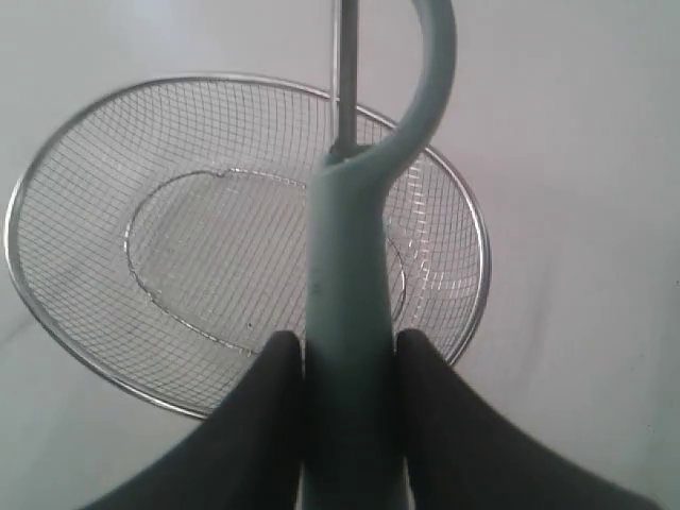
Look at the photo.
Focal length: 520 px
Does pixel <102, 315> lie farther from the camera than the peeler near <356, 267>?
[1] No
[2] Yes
2
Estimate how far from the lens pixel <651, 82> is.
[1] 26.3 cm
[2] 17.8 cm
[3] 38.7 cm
3
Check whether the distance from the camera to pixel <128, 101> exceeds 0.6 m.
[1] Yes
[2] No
2
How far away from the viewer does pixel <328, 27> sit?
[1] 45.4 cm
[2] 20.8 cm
1
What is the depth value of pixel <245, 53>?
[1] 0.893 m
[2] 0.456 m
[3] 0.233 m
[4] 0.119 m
2
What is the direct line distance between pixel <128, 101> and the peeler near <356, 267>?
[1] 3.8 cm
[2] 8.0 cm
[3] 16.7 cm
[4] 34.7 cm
4
